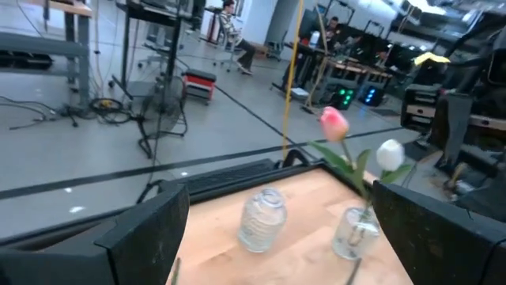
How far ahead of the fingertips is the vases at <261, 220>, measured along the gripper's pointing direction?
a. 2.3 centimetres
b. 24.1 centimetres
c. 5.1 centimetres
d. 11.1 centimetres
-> b
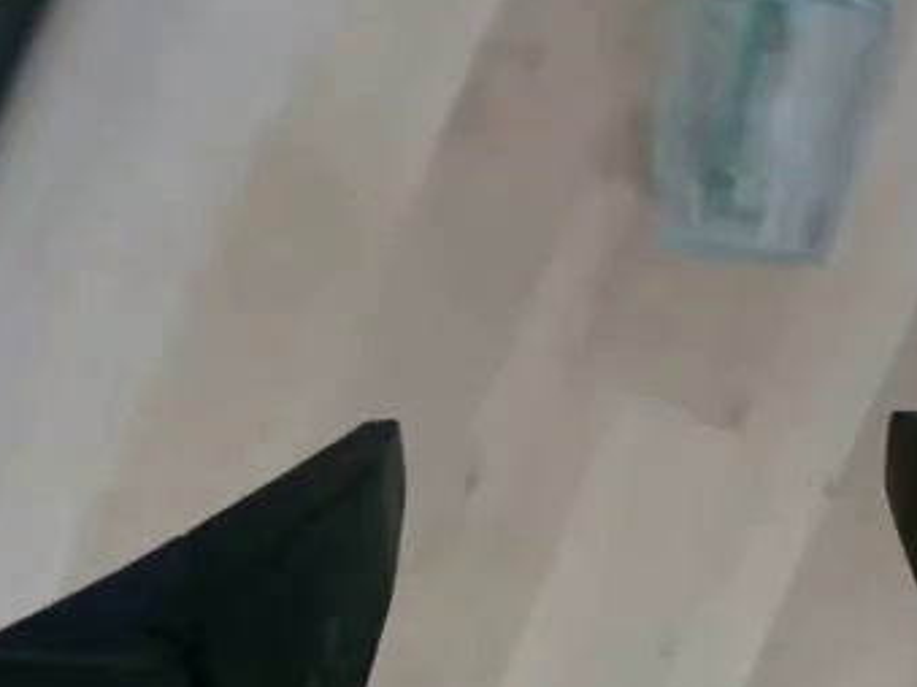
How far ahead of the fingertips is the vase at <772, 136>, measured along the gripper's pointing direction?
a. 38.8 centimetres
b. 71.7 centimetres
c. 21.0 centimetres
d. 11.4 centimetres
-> c
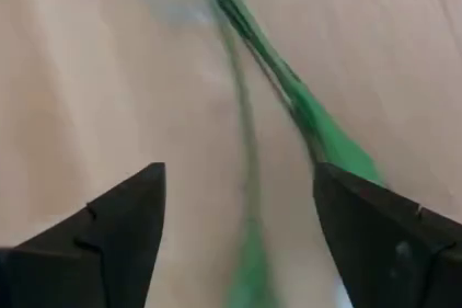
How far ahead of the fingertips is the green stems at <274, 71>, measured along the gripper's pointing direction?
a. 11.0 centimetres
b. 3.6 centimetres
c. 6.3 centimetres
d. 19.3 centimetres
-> a
